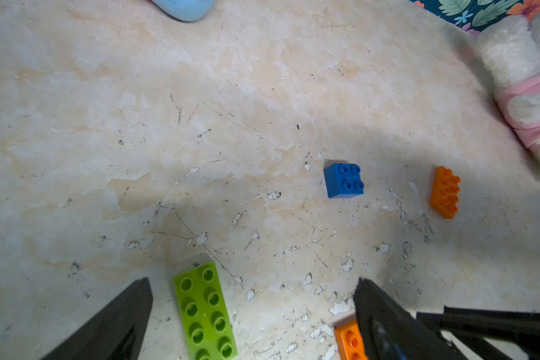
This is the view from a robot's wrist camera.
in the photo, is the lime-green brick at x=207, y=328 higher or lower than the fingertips The lime-green brick at x=207, y=328 is lower in the photo.
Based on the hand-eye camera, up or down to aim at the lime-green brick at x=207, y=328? Down from the camera's view.
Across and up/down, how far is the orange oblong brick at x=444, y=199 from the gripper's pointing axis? It's 245 millimetres to the right and 72 millimetres down.
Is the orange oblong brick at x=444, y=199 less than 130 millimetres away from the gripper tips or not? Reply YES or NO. NO.
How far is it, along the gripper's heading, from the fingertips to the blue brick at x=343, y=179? 133 millimetres more.
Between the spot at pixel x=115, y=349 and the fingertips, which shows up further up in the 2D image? The fingertips are further up in the 2D image.
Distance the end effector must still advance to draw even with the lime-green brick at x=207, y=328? Approximately 27 millimetres.
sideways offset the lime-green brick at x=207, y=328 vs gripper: Roughly 34 millimetres to the left.
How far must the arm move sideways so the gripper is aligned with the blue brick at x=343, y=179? Something like 91 millimetres to the right.
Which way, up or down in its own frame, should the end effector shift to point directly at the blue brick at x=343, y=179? To aim directly at the blue brick at x=343, y=179, the end effector must shift, in its own frame, down.
